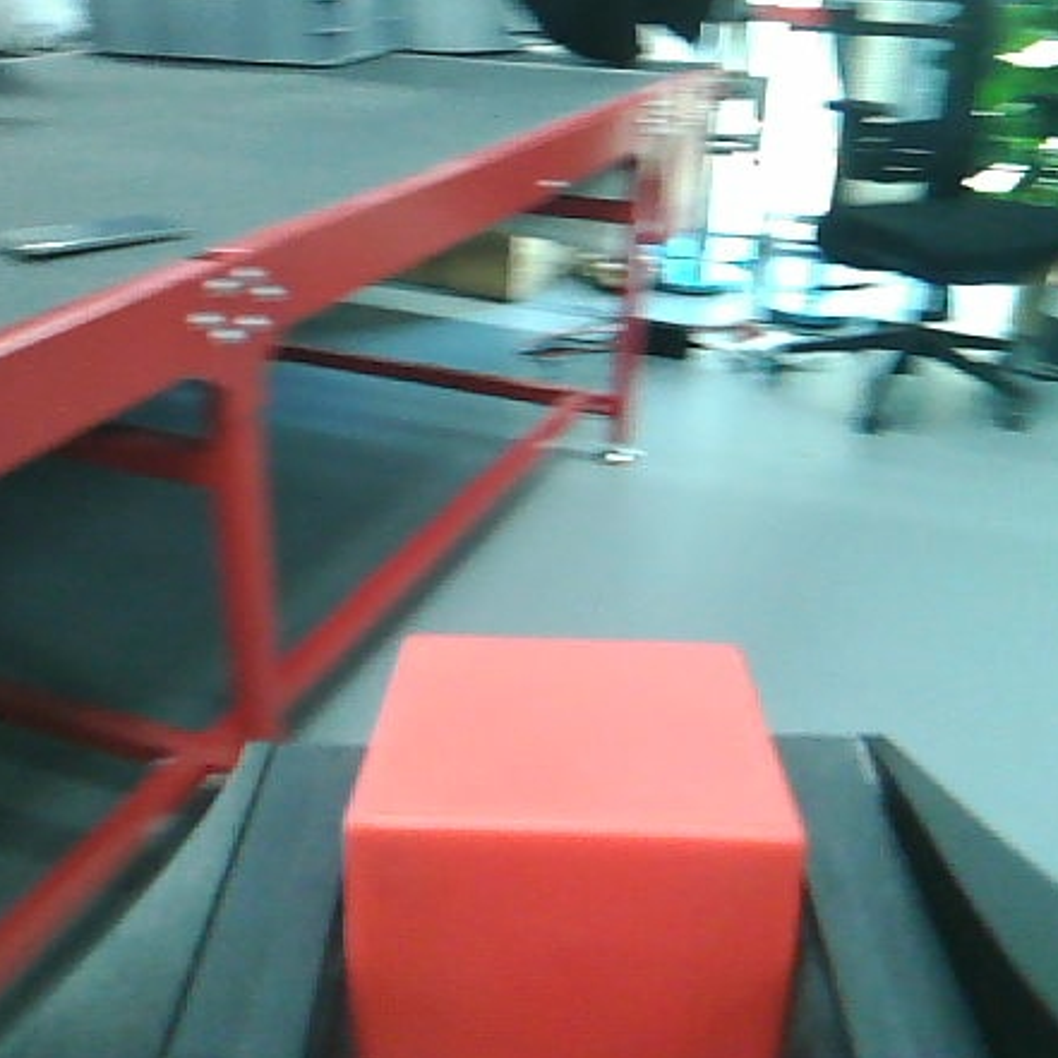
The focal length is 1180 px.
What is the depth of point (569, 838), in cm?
8.3
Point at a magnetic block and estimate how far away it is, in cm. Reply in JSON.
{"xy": [576, 845], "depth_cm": 8.4}
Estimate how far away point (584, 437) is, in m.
2.759
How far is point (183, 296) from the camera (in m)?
1.027
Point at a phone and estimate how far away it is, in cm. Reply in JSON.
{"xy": [53, 241], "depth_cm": 107.2}
